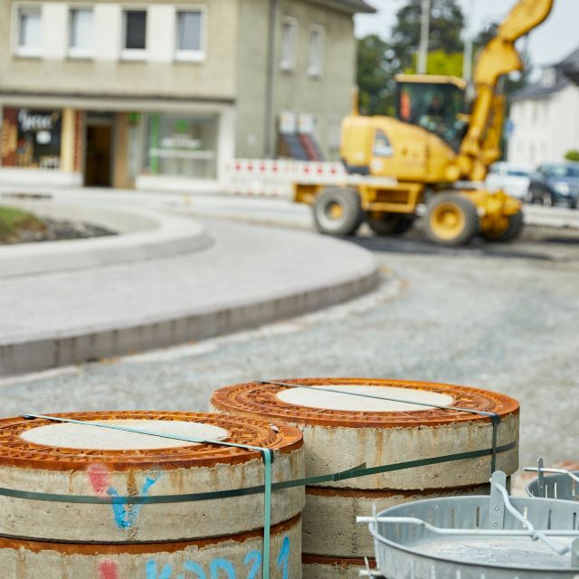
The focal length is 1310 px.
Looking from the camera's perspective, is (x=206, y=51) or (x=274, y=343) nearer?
(x=274, y=343)

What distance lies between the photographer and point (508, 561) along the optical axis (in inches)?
113

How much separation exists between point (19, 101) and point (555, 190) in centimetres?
1905

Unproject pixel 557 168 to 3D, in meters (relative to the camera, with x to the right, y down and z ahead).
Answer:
(10.05, -4.52, 48.91)

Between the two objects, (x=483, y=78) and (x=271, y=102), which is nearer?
(x=483, y=78)

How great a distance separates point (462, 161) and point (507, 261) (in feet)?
13.0

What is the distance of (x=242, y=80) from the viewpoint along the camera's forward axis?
137ft

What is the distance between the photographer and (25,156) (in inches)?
1750

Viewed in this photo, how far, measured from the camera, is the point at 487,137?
24109 mm

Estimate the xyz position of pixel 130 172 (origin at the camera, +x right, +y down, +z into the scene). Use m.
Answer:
(-5.39, -3.97, 44.28)

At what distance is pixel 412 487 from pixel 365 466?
0.15 meters

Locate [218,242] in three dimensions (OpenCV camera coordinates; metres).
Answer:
(-1.06, -0.70, 19.48)

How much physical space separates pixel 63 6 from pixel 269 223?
1942cm

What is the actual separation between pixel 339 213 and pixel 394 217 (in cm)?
177

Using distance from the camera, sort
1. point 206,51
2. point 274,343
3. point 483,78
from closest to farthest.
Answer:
point 274,343
point 483,78
point 206,51

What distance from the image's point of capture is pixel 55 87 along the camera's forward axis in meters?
43.5

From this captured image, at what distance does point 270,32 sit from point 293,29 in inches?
63.8

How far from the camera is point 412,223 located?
26.0m

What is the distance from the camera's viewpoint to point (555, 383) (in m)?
9.82

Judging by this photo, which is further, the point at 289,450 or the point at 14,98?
the point at 14,98

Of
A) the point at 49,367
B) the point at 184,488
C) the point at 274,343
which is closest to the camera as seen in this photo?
the point at 184,488

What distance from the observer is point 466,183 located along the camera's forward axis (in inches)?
950

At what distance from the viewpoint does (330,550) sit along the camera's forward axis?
359 cm
